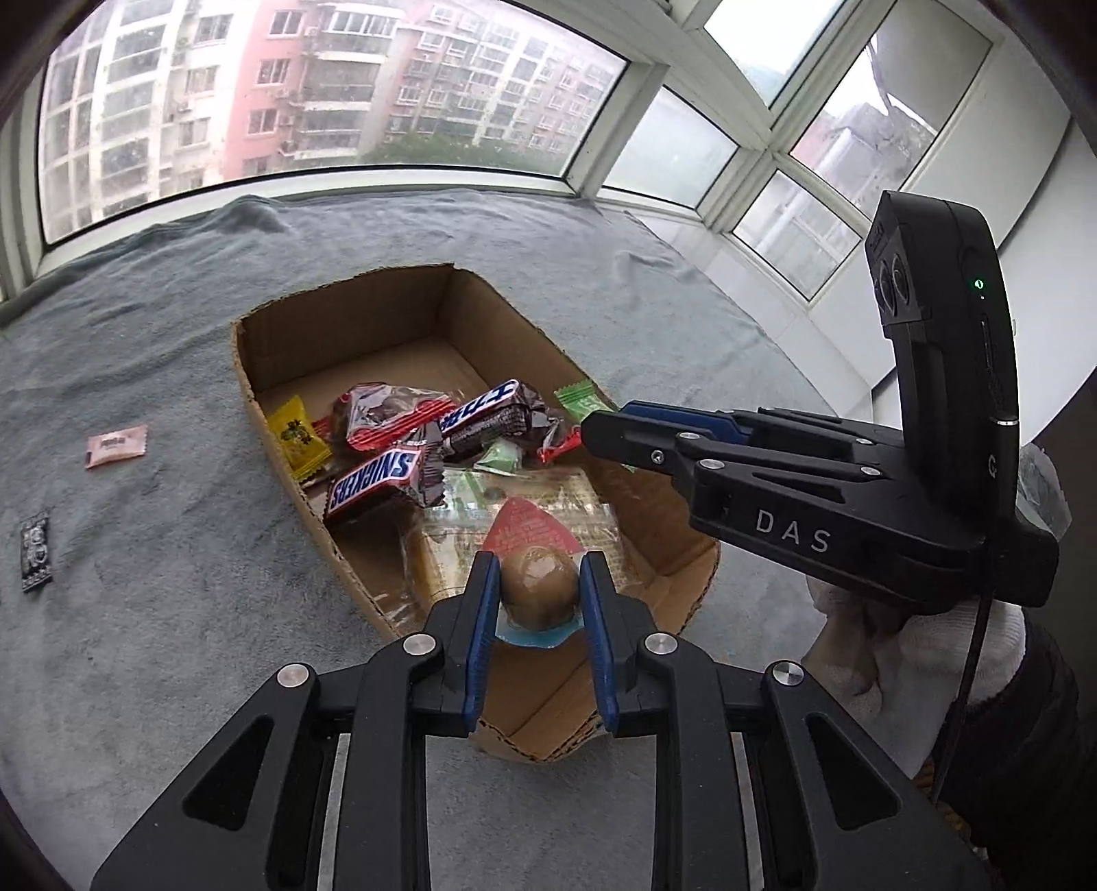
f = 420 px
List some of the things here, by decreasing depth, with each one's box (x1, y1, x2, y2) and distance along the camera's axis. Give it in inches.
cardboard box: [232, 265, 719, 761], 12.0 in
Snickers candy bar: [437, 379, 549, 461], 8.6 in
green candy wrapper: [473, 438, 523, 476], 8.2 in
yellow candy wrapper: [267, 396, 332, 482], 7.8 in
red snack package: [317, 382, 457, 453], 7.1 in
Snickers candy bar: [322, 438, 444, 524], 6.8 in
clear plastic cracker package: [401, 467, 640, 611], 6.8 in

